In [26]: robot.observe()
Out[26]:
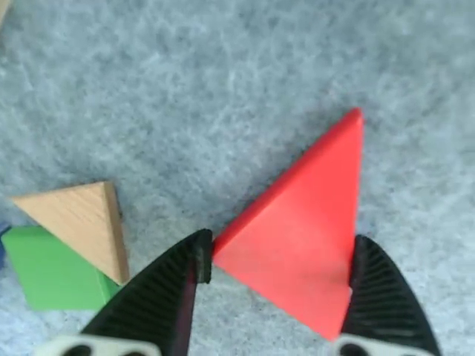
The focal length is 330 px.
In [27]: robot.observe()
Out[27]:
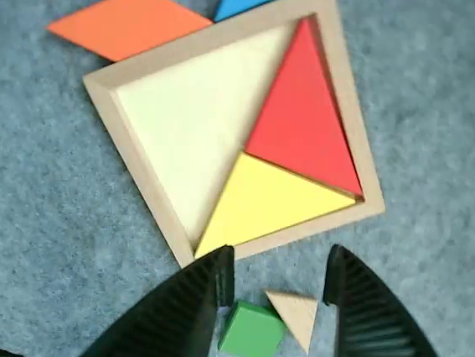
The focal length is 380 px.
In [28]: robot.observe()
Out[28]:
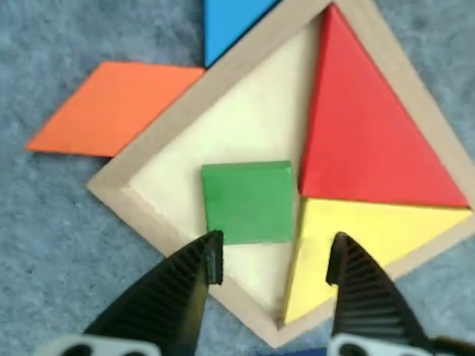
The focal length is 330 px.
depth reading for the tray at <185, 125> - 12.3 centimeters
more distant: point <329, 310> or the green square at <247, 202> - point <329, 310>
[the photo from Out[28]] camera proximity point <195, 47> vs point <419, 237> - point <195, 47>
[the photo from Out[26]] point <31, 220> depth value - 13.0 centimeters
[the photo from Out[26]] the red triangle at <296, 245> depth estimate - 10.6 centimeters
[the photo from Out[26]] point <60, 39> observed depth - 9.5 centimeters
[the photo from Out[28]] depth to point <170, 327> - 8.1 centimeters
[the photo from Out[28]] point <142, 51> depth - 12.1 centimeters
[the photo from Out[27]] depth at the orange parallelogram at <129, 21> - 17.3 centimeters
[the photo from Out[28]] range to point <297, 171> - 13.6 centimeters
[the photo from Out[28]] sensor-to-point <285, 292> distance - 15.6 centimeters
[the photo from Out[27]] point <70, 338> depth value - 25.1 centimeters
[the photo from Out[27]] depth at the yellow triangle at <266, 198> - 20.3 centimeters
